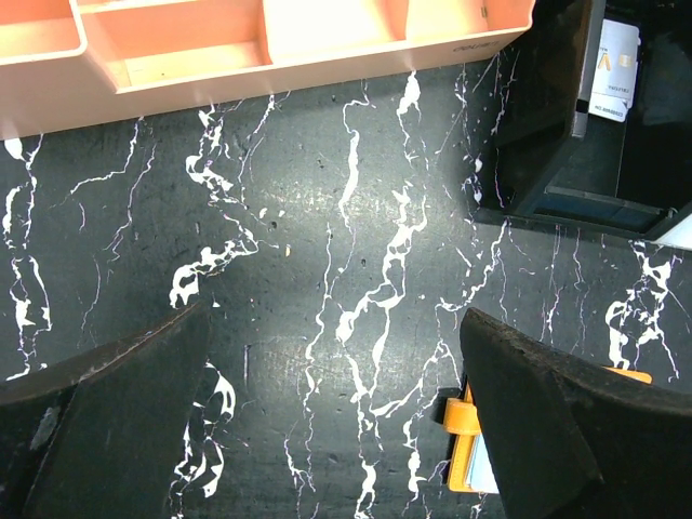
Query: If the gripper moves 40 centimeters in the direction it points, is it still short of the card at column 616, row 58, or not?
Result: No
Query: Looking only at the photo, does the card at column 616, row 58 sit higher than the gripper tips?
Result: Yes
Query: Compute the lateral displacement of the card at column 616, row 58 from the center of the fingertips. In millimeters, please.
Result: 204 right
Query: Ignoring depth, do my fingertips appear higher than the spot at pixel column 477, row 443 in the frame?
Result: Yes
